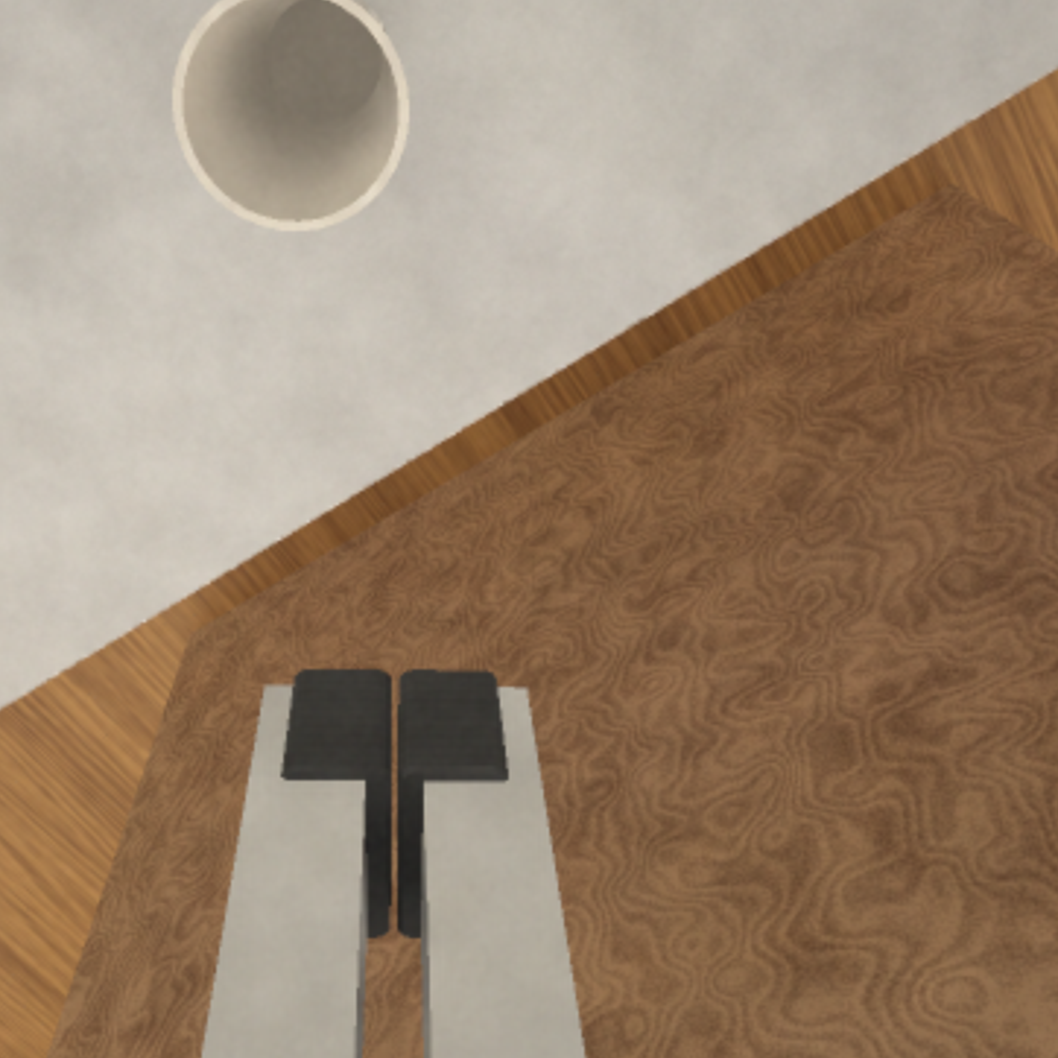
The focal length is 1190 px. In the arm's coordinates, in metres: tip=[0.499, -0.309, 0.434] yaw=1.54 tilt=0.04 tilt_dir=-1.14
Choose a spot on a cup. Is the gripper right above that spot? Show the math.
Cup: pixel (290, 103)
Going straight down, the gripper lands at: (435, 115)
Offset right in the image ≈ -0.056 m
Offset up in the image ≈ 0.005 m
Image right, in the arm's axes = (cos(yaw), sin(yaw)) = (cos(1.54), sin(1.54)) = (0.031, 1.000)
Image up, in the arm's axes = (-sin(yaw), cos(yaw)) = (-1.000, 0.031)
Move = offset right × image right + offset up × image up = -0.056 × (0.031, 1.000) + 0.005 × (-1.000, 0.031) = (-0.007, -0.056) m
New position = tip + move = (0.499, -0.309) + (-0.007, -0.056) = (0.492, -0.365) m
Distance to move = √((-0.007)² + (-0.056)²) = 0.056 m
Lined up (within 0.02 m)? 0.056 ≥ 0.02, so no
